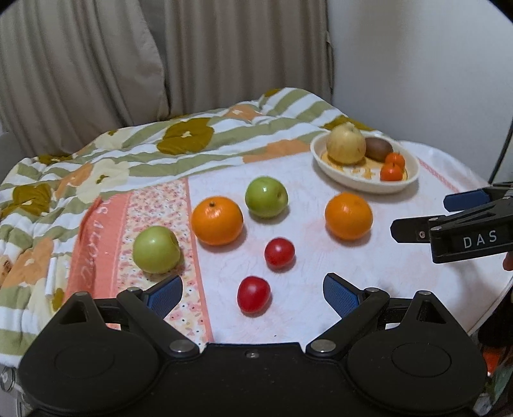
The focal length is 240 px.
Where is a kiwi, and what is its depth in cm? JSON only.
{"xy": [380, 148], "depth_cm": 37.6}
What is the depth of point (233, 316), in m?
0.217
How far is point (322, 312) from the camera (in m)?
0.211
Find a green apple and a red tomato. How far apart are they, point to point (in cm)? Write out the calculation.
Green apple: at (266, 197), depth ~ 28.6 cm
Red tomato: at (253, 294), depth ~ 21.0 cm
Offset across the image ~ 9.6 cm
Depth offset = 28.6 - 21.0 = 7.6 cm
Straight-line distance = sqrt(offset across the image**2 + depth offset**2) = sqrt(9.6**2 + 7.6**2) = 12.2 cm
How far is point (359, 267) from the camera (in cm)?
24.3
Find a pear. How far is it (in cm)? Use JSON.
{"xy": [346, 144], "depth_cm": 35.5}
